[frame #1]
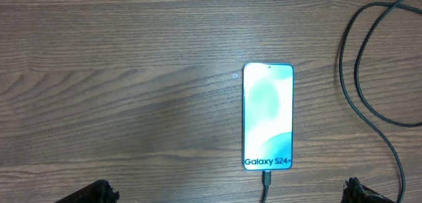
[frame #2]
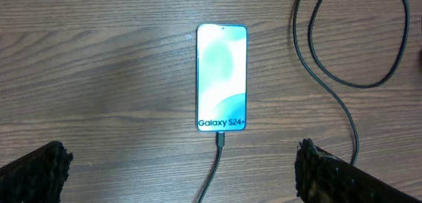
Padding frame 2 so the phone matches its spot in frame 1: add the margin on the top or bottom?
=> top
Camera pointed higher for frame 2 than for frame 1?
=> no
